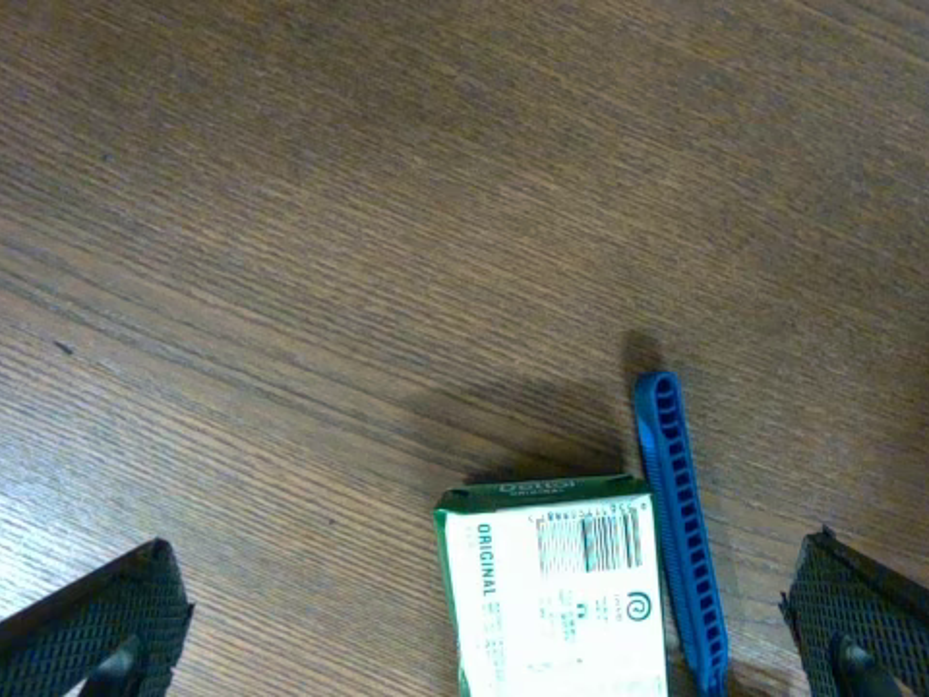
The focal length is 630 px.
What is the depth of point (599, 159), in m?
0.182
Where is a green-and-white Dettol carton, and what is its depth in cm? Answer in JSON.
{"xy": [550, 560], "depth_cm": 15.5}
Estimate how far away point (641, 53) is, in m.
0.182
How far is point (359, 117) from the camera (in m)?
0.182
